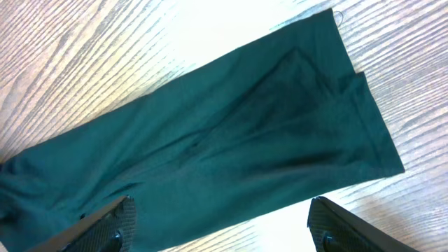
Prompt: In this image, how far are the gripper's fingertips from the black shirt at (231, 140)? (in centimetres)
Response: 18.4 cm

